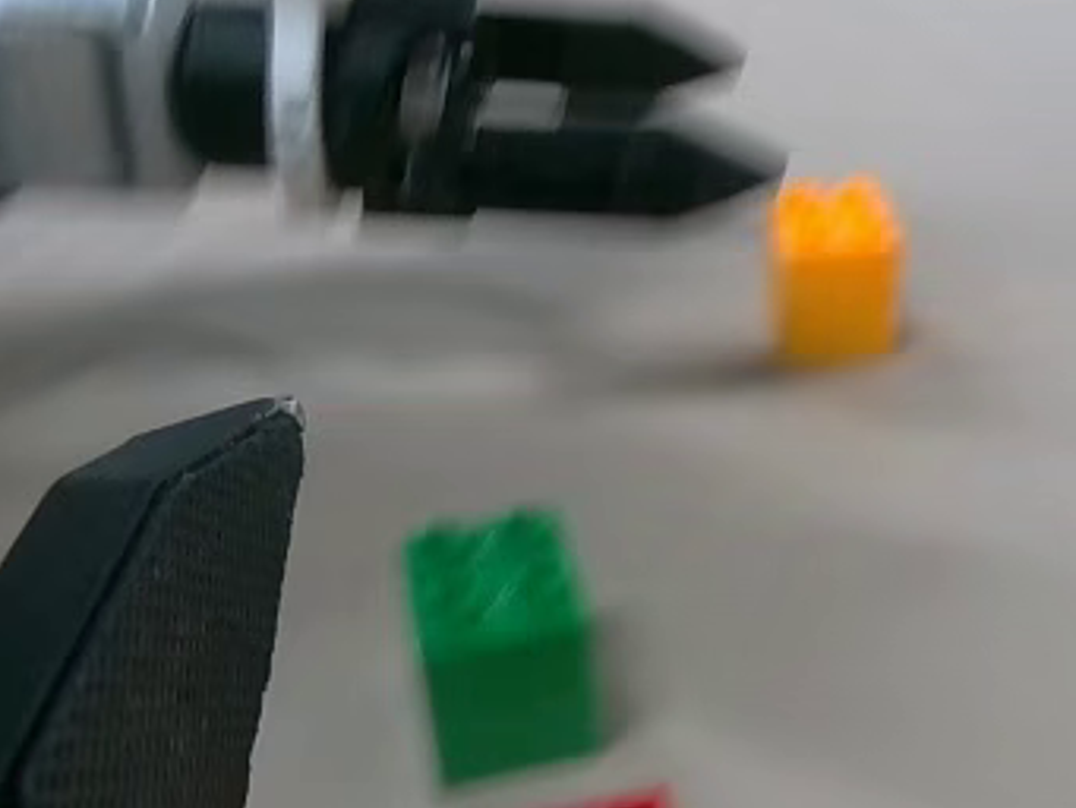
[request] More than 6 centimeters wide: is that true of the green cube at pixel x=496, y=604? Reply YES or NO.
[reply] NO
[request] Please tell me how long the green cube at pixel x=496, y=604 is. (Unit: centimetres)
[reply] approx. 4.5 centimeters
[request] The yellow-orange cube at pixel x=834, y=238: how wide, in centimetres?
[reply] approx. 3.3 centimeters
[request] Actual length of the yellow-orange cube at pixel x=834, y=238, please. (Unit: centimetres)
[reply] approx. 4.6 centimeters
